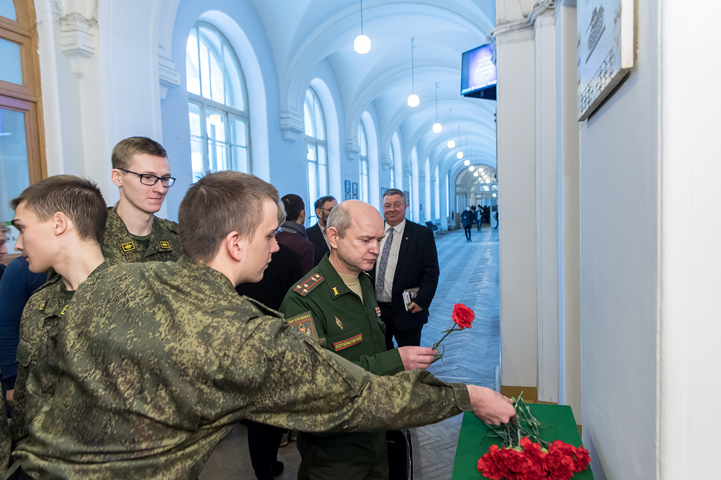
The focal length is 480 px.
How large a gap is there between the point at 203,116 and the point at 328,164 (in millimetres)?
5708

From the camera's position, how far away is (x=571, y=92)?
288 centimetres

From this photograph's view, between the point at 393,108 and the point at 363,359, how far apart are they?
17.0 m

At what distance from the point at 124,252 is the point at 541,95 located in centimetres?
311

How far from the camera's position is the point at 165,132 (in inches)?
251

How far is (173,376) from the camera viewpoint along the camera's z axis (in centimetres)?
103

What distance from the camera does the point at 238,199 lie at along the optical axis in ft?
3.93

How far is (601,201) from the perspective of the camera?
5.00ft

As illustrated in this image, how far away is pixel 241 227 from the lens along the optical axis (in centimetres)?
120

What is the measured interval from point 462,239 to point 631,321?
75.1 feet

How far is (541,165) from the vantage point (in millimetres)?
3686

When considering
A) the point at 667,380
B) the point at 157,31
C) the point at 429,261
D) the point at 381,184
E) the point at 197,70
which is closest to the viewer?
the point at 667,380

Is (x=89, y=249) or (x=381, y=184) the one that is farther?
(x=381, y=184)

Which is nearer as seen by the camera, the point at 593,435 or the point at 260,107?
the point at 593,435

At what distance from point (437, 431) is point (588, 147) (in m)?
2.66

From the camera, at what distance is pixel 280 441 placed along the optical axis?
137 inches

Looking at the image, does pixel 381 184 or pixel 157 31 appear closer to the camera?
pixel 157 31

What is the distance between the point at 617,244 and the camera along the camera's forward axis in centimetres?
128

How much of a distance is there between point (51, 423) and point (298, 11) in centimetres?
937

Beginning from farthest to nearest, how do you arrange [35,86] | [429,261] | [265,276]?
[35,86] → [429,261] → [265,276]

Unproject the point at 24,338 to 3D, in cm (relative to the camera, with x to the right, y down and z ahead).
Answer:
(-119, 35, 170)

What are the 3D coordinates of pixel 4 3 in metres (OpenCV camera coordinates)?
(-3.43, -2.28, 4.61)

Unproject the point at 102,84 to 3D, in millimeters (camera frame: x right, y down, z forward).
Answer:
(-2661, -1608, 4934)
